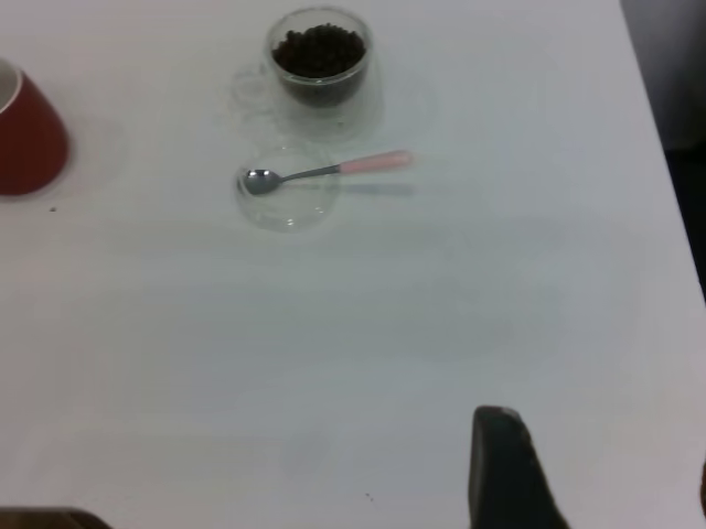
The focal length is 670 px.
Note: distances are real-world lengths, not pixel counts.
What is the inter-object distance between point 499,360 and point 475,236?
0.105 m

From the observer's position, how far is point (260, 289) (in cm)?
51.8

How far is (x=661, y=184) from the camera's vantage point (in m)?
0.549

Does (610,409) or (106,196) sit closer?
(610,409)

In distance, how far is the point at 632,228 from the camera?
531 mm

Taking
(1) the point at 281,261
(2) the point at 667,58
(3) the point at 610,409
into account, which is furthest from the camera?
(2) the point at 667,58

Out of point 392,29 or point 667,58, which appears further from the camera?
point 667,58

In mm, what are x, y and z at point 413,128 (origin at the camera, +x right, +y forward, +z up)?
(58, 587, 124)

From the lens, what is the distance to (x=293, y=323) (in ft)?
1.652

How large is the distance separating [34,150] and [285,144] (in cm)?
20.1

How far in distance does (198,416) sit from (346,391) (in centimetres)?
10.6

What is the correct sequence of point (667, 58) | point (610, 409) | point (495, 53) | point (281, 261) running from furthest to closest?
point (667, 58), point (495, 53), point (281, 261), point (610, 409)

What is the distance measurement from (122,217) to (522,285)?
0.325 m

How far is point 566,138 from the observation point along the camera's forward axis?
1.886ft

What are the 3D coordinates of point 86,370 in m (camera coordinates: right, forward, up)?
(-0.190, 0.493, -0.073)

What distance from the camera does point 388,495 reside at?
1.453 feet

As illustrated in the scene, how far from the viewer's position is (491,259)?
52.3 cm

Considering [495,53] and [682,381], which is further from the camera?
[495,53]

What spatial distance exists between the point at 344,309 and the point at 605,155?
0.843ft

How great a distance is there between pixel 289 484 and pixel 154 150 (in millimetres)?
311

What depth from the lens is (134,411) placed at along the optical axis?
1.563 ft

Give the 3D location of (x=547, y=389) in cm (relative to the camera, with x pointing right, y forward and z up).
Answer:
(14.0, 47.2, -8.4)

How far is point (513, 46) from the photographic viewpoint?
24.68 inches
